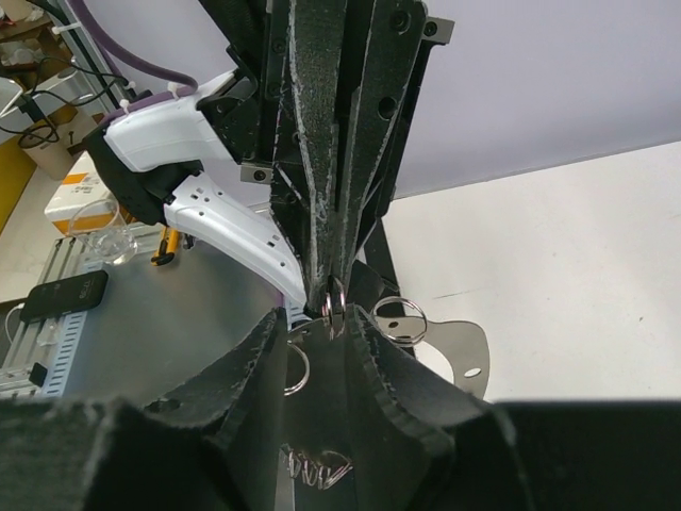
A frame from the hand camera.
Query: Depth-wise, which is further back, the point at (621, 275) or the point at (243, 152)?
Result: the point at (621, 275)
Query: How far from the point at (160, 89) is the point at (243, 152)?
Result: around 14.7 inches
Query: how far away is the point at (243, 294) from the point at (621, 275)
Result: around 20.4 inches
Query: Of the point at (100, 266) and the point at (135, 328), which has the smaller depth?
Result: the point at (135, 328)
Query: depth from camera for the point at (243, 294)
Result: around 27.2 inches
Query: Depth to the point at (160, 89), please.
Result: around 24.5 inches
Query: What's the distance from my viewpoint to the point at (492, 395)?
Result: around 20.9 inches
